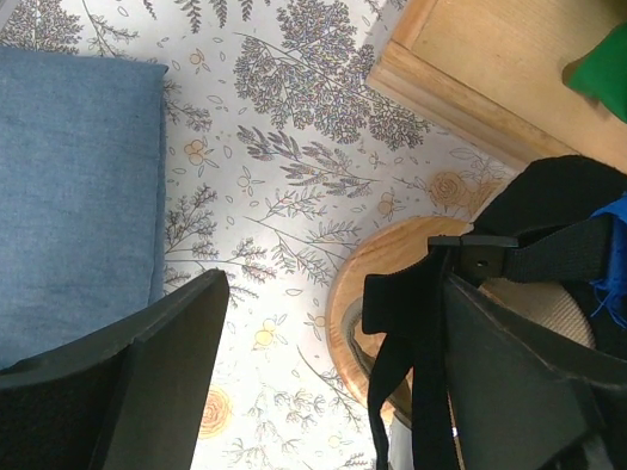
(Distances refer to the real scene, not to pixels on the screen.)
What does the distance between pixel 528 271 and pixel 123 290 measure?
25.3 cm

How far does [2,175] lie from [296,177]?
0.18 metres

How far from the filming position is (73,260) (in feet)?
0.99

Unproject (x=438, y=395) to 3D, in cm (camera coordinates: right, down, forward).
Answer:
(3.5, 4.5, 13.0)

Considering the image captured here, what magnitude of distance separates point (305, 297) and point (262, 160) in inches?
4.13

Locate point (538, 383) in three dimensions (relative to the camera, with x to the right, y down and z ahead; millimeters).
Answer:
(35, 23, 71)

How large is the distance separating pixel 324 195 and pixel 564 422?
28.7 cm

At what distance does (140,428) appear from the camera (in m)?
0.09

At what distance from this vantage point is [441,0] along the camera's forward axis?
347mm

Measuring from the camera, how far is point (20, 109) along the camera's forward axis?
0.956 feet

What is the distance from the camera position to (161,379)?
98 millimetres

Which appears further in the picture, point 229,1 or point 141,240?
point 229,1

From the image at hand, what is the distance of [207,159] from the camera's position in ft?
1.09

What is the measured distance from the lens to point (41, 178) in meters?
0.29

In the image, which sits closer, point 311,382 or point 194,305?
point 194,305

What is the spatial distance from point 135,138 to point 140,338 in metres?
0.24

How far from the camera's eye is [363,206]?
346mm

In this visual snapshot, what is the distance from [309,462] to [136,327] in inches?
11.33

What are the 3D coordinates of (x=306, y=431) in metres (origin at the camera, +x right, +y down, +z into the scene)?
(-0.005, 0.144, 0.342)

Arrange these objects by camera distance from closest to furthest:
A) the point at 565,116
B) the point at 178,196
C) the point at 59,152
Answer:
1. the point at 59,152
2. the point at 178,196
3. the point at 565,116

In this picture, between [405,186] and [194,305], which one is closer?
[194,305]

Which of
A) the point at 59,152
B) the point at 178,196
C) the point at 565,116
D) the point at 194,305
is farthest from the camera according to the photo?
the point at 565,116

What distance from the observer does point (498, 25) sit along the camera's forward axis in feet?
1.16
